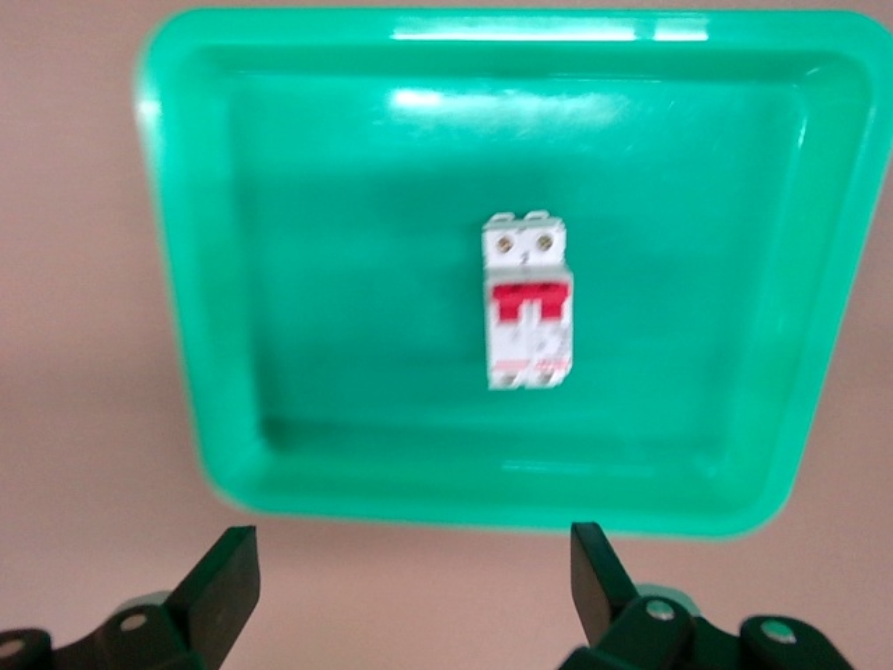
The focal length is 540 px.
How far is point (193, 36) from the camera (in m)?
0.24
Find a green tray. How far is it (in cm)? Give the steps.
Location: (336, 150)
Edges: (169, 269), (853, 274)
Apparent size = √((853 - 169)² + (274 - 269)²) = 684 px
Real size ≈ 33.0 cm
Distance = focal length · real size / apparent size = 540 · 33.0 / 684 = 26.1 cm
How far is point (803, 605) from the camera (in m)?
0.35
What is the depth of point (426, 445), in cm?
32.7
